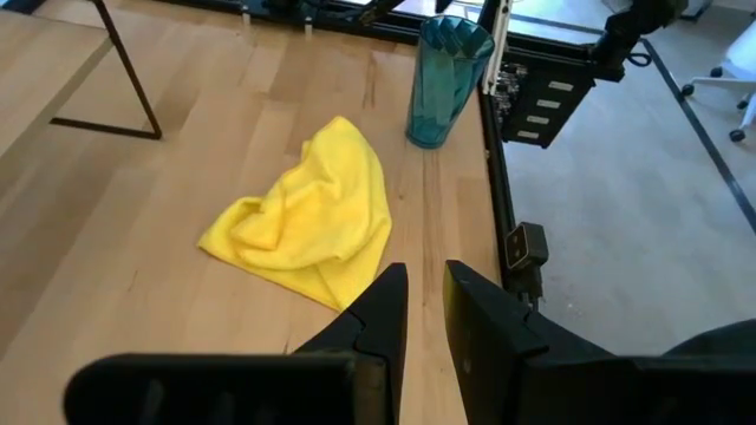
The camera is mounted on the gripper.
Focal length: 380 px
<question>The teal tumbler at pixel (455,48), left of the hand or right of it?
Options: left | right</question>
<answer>right</answer>
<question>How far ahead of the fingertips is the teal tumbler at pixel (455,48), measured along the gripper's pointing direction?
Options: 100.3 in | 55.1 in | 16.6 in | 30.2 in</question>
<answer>16.6 in</answer>
